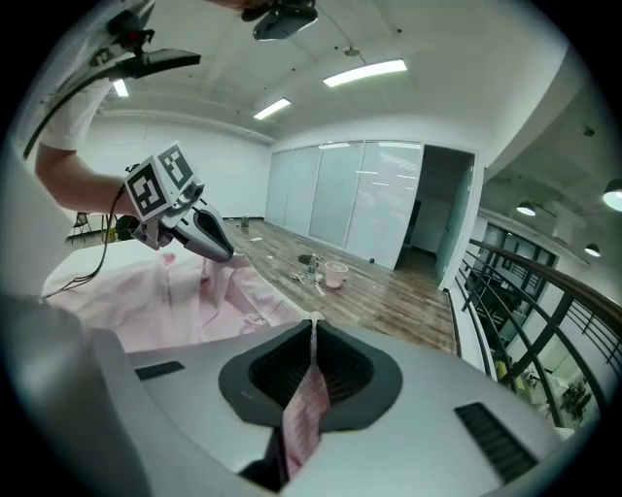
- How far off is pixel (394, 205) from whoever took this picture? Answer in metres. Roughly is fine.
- 2.6 metres
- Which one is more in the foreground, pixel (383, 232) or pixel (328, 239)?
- pixel (383, 232)
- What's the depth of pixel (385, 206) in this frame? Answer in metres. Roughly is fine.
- 2.7 metres
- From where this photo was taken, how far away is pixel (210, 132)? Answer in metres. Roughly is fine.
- 3.2 metres
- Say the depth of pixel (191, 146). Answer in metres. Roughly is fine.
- 2.9 metres
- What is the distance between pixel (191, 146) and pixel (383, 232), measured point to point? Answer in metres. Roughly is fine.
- 5.5 metres
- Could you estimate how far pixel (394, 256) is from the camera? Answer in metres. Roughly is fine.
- 2.7 metres
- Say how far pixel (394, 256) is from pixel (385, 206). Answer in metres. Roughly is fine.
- 1.0 metres
